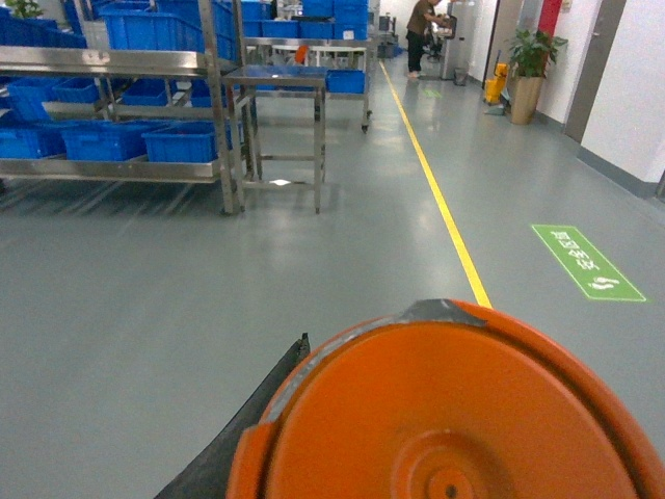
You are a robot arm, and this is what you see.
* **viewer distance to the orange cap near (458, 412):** 86mm
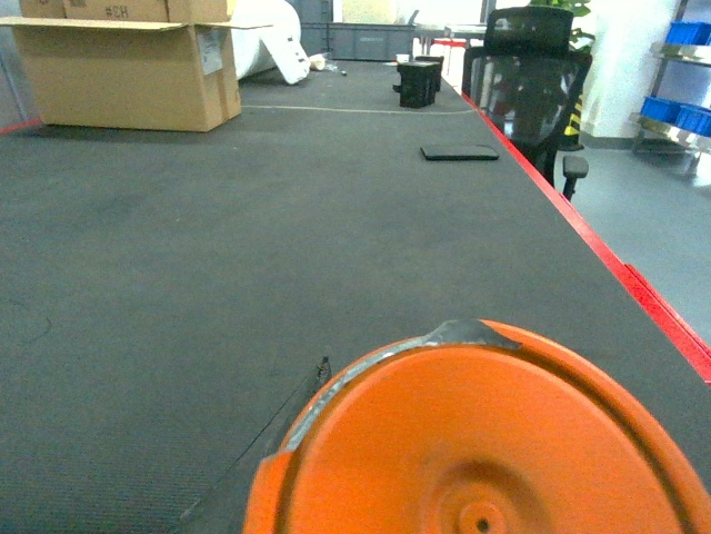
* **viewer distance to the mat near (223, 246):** 615mm
